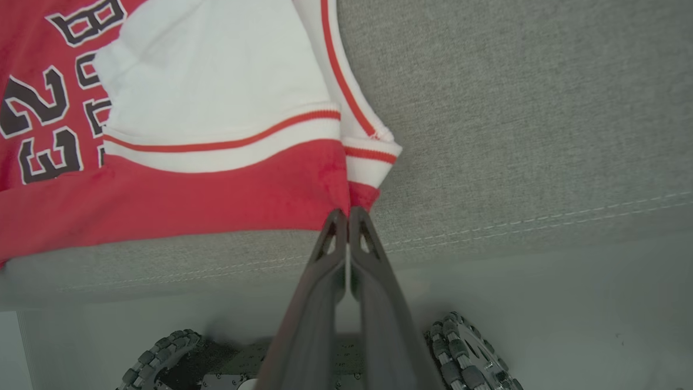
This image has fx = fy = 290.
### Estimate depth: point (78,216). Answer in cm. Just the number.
19.5

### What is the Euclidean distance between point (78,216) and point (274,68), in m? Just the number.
0.183

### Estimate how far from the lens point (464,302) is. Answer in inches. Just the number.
18.6

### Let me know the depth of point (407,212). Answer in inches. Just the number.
6.4

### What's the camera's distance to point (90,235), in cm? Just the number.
20.5

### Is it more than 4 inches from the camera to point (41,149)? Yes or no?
yes

